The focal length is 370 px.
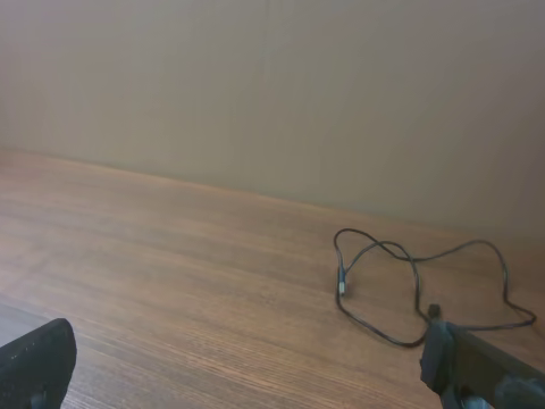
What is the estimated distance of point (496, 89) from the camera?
523 millimetres

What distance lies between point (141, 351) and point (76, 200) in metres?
0.36

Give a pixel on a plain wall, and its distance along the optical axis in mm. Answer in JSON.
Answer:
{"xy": [259, 78], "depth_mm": 603}

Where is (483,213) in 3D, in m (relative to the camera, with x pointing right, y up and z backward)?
(0.329, -0.013, -0.588)

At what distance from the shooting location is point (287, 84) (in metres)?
0.59

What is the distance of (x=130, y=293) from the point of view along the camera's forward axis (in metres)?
0.39

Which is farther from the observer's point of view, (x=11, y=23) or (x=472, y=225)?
(x=11, y=23)

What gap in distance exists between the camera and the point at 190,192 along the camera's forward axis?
650mm

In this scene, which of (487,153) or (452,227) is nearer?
(487,153)

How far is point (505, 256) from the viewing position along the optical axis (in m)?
0.53

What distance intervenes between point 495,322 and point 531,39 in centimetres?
36.7

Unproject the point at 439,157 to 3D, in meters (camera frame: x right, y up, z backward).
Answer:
(0.256, 0.072, -0.575)

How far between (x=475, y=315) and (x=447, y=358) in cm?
37.8

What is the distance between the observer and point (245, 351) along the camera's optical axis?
1.099 feet

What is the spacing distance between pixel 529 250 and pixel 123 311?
0.56 metres

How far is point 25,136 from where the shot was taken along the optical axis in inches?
30.53

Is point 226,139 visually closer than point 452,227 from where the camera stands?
No

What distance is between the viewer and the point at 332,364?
1.085 ft
